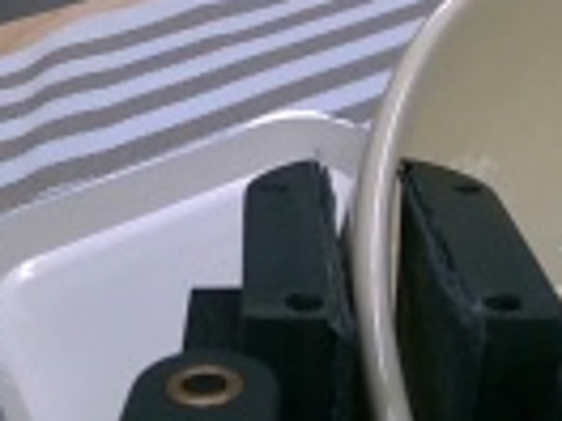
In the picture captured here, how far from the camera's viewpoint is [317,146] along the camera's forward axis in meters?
0.335

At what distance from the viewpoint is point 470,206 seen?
90 millimetres

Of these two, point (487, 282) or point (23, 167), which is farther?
point (23, 167)

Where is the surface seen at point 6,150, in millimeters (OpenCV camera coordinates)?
(-101, -22, 337)

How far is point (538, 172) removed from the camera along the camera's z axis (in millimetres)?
143

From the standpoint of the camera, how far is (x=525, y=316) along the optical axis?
0.072 meters

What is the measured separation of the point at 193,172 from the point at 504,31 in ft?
0.684

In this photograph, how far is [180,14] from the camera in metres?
0.405

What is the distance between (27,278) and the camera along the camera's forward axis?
29.4cm

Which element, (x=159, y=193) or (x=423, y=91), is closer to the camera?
(x=423, y=91)

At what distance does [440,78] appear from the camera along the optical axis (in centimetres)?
11.2

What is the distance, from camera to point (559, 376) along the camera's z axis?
7.0cm

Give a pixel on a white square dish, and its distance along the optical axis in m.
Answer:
[74, 295], 0.290 m

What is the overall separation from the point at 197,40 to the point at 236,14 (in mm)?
26

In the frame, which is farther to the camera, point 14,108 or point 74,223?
point 14,108

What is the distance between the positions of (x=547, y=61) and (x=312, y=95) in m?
0.242

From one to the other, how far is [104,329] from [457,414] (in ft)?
0.714

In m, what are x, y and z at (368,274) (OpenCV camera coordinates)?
(0.008, 0.006, 0.085)
